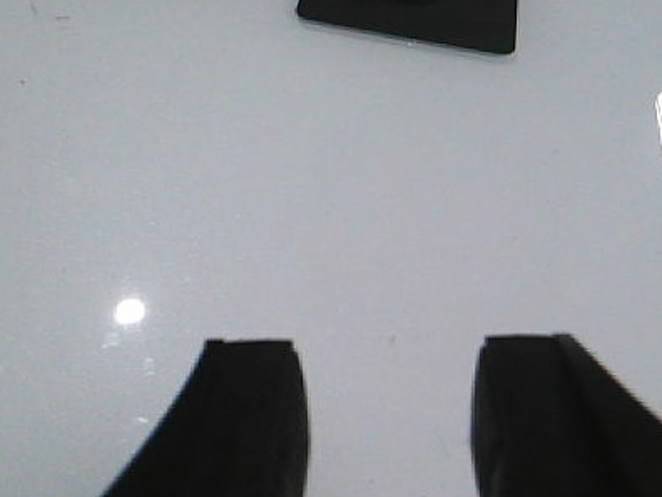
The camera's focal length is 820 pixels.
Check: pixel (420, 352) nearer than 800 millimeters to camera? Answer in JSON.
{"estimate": true}
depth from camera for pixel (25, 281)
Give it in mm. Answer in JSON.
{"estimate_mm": 442}
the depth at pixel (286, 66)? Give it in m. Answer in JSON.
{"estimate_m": 0.561}
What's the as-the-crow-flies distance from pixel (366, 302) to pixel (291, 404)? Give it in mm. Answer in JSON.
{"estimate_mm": 347}
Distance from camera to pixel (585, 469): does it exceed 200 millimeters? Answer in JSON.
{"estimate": false}
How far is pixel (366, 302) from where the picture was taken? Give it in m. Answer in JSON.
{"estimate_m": 0.449}
